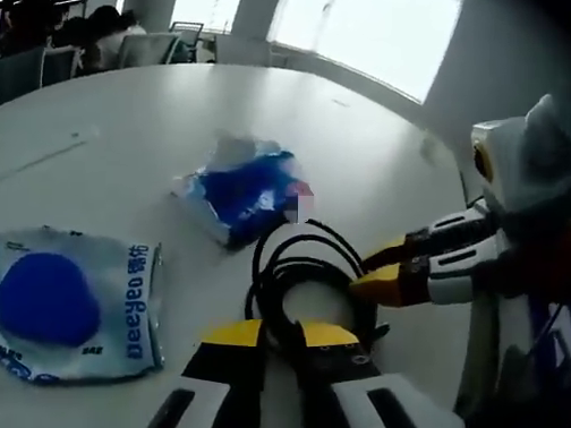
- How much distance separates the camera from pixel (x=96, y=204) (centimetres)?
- 19.7 cm or so.
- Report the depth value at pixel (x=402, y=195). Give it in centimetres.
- 37.3 cm.
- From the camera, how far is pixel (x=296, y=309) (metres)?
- Its depth is about 0.176 m.
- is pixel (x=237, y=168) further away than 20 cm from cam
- yes
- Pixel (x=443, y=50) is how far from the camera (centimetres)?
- It's roughly 125.1 cm from the lens.
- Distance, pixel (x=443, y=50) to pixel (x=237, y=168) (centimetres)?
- Estimated: 204.6 cm.
